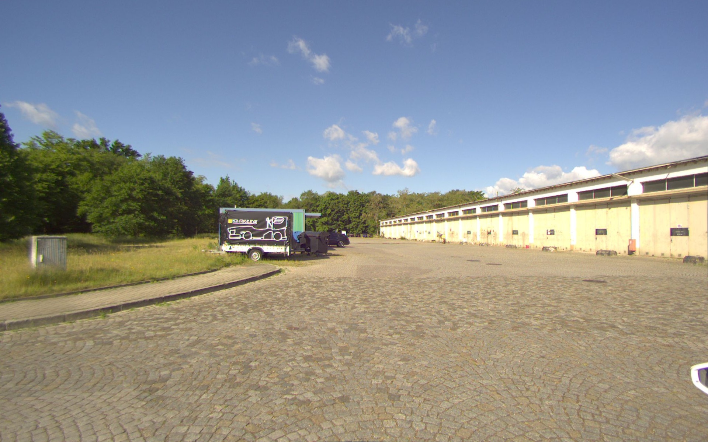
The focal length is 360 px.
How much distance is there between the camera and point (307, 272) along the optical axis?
1267 cm

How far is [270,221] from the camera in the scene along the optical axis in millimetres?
17437

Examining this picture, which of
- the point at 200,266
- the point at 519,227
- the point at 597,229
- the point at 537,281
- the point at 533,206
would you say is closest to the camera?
the point at 537,281

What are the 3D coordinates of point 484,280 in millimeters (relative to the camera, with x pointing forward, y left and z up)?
(10728, -3767, -1630)

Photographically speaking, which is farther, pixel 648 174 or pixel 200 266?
pixel 648 174

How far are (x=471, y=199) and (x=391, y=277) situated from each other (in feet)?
133

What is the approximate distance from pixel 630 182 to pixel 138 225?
5262 centimetres

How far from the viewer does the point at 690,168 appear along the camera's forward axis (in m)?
21.1

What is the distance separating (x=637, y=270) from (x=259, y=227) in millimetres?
16037

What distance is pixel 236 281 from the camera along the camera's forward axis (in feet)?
35.2

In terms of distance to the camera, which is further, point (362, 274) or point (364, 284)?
point (362, 274)

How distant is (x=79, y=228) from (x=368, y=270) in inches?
2414

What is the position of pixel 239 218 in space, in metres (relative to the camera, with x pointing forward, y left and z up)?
(17.23, 5.55, 0.22)

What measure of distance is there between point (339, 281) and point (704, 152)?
22.4 meters

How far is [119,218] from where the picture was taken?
137 ft

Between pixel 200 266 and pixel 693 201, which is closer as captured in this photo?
pixel 200 266

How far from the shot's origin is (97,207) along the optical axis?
4149cm

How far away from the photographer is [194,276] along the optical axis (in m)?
10.7

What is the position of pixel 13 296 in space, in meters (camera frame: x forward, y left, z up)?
(7.33, 6.92, -1.41)

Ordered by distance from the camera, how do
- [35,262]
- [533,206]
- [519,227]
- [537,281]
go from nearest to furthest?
[35,262]
[537,281]
[533,206]
[519,227]

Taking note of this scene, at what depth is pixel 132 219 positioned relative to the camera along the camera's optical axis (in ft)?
138

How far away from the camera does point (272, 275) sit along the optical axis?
1213 cm

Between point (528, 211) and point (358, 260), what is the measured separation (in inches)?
1027
